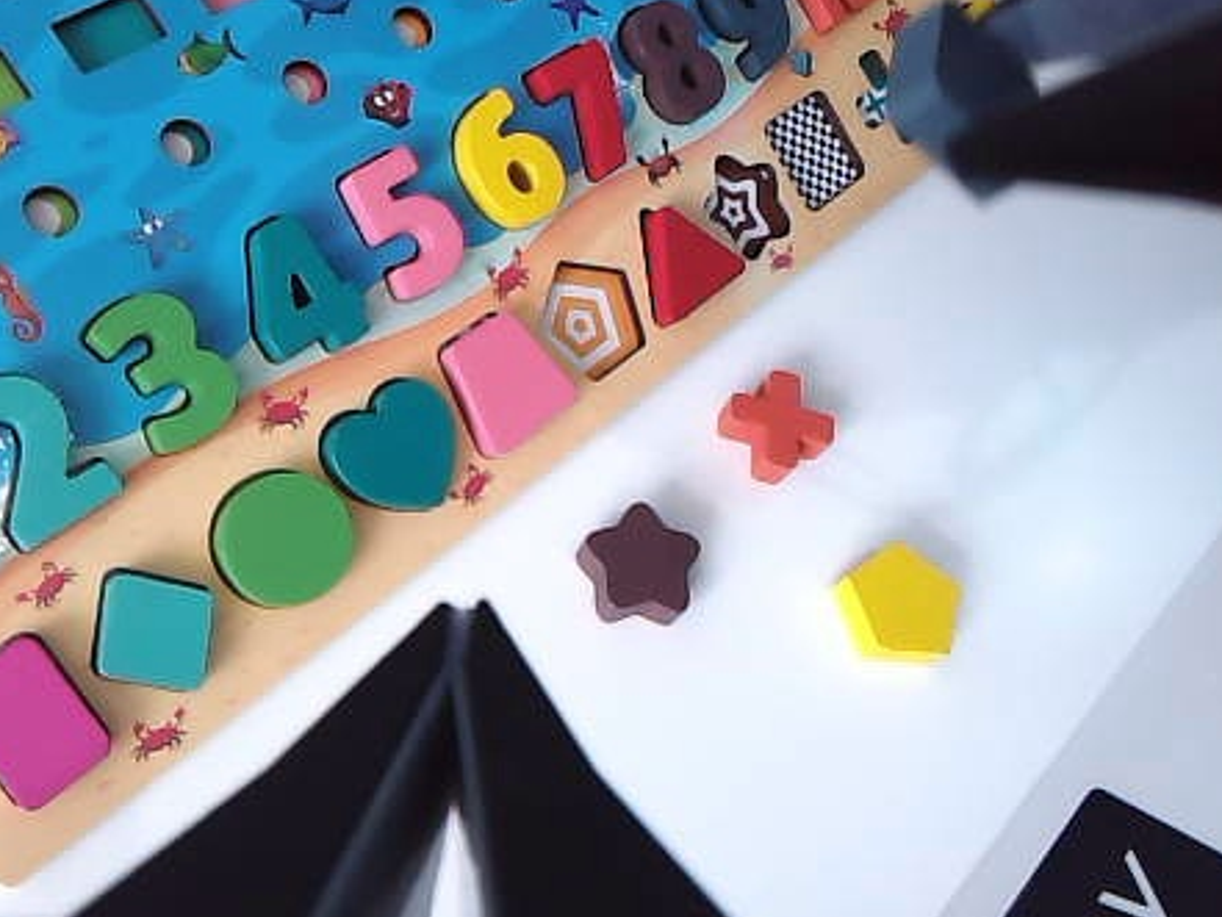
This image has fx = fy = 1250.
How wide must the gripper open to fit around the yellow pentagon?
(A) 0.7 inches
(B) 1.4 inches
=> (B) 1.4 inches
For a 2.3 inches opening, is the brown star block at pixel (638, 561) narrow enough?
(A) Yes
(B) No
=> (A) Yes
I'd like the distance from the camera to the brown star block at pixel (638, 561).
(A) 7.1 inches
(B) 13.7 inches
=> (B) 13.7 inches
